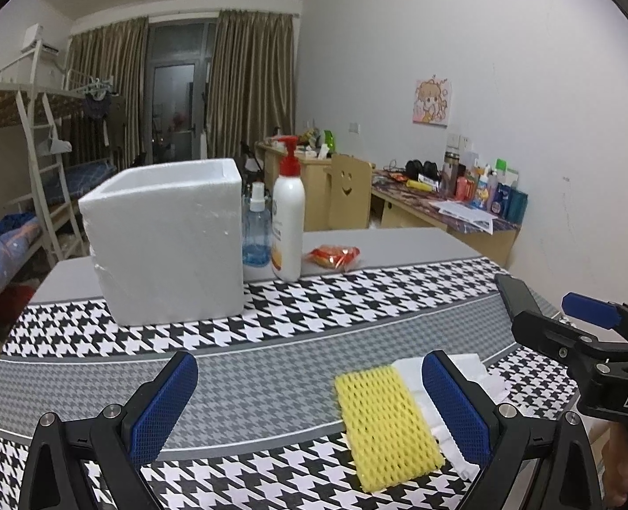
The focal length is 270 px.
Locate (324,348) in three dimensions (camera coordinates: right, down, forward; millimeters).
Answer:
(11, 98, 275)

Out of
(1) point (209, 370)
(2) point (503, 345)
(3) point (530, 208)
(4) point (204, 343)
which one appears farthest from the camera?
(3) point (530, 208)

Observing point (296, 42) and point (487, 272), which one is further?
point (296, 42)

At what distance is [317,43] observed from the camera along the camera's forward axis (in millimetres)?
2528

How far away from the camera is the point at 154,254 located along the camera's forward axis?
238 millimetres

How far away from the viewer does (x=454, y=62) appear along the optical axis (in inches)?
42.68

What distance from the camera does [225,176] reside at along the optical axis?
256 millimetres

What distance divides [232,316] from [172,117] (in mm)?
3801

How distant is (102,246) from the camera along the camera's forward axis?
21.1 centimetres

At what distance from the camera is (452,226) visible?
73.4 centimetres

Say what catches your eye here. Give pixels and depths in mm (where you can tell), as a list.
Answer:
- houndstooth tablecloth (263,315): 315 mm
- yellow foam net sleeve (389,425)
- red snack packet (334,255): 427 mm
- white pump bottle (288,213): 341 mm
- white foam sheet (415,377)
- white styrofoam box (170,236): 236 mm

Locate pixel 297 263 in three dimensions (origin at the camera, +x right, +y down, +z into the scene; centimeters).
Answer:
(-2.3, 1.2, 37.9)

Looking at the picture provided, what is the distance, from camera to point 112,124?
2.268 metres

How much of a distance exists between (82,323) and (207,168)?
0.921 ft

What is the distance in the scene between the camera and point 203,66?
2.822 m

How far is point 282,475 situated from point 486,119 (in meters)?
1.495

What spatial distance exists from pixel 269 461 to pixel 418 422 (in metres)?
0.125

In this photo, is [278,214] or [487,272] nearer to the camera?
[278,214]
